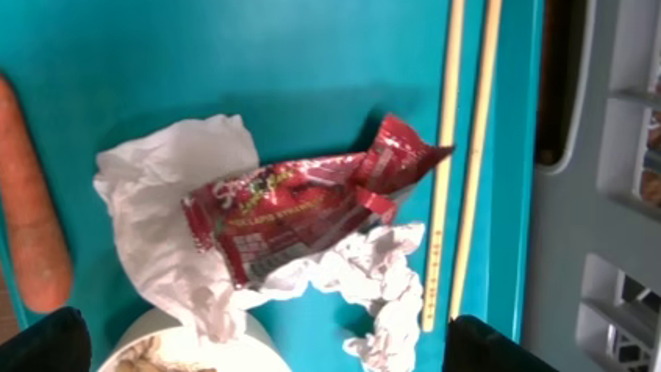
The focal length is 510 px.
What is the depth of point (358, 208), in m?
0.24
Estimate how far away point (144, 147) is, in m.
0.26
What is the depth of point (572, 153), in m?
0.27
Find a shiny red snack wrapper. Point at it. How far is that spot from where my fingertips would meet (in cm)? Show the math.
Where the fingertips would meet: at (264, 336), depth ≈ 9.5 cm
Shiny red snack wrapper: at (272, 214), depth ≈ 26.0 cm
Forward = object depth - fingertip depth = 26.0 - 9.5 = 16.5 cm
Right of the fingertips ≈ 0.3 cm
Down from the fingertips ≈ -0.4 cm
Straight-line distance = sqrt(forward^2 + right^2 + down^2) = sqrt(16.5^2 + 0.3^2 + (-0.4)^2) = 16.5 cm
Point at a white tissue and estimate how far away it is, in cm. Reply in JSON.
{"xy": [196, 152], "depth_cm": 26.6}
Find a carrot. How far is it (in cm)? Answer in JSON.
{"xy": [39, 255], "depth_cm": 26.2}
